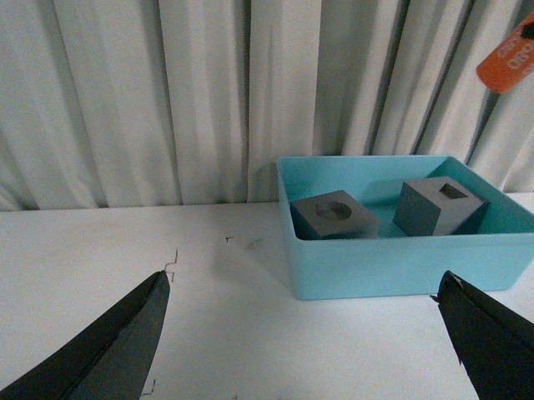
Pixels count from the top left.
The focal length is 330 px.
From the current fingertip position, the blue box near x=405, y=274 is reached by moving sixteen centimetres to the right, twenty-one centimetres down and twenty-four centimetres forward.
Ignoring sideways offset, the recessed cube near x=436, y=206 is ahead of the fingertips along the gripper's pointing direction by thirty-four centimetres.
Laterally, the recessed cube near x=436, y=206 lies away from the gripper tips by twenty-four centimetres to the right.
